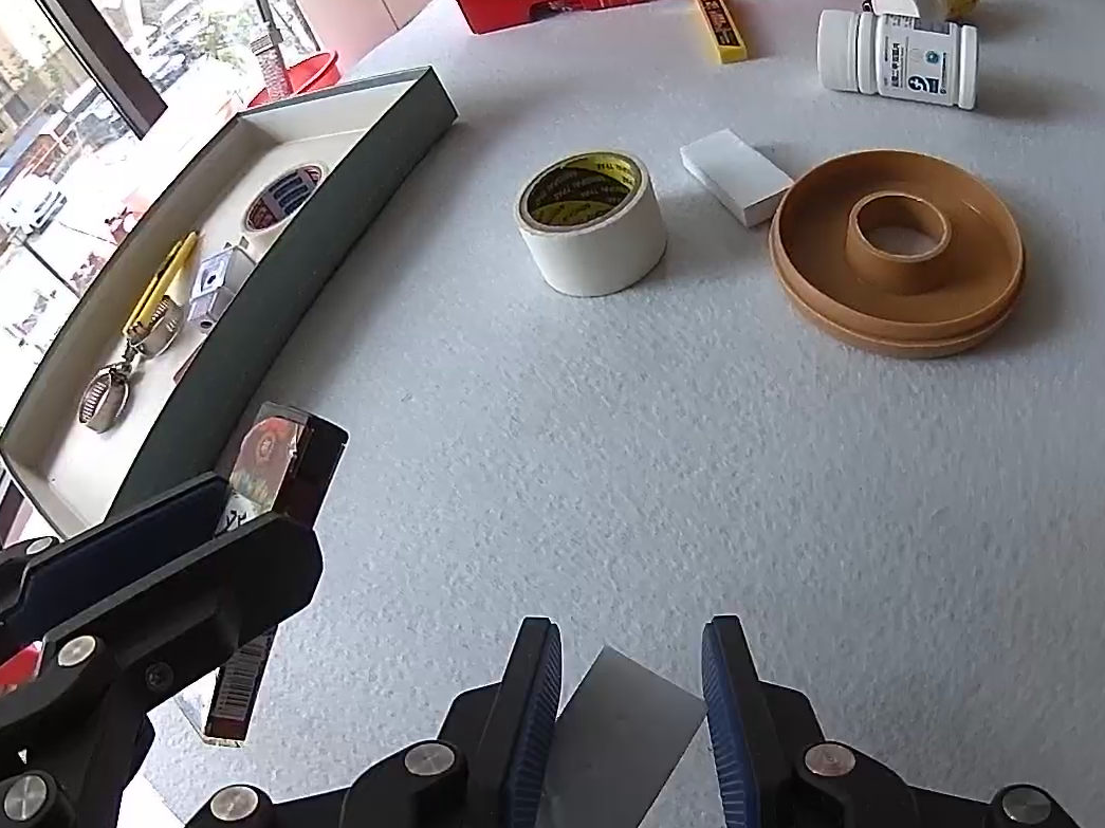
Camera's view: is rightward or leftward the way to push the white bottle at (868,53) so it ends up touching the white tape roll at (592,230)?
A. leftward B. rightward
A
Of the white tape roll or the white bottle at (868,53), which one would someone be wrong to call the one on the right in this photo?
A. the white bottle B. the white tape roll
B
If the white block at (728,167) gets towed away from the middle of the image, which side goes first, left or right?
A. right B. left
A
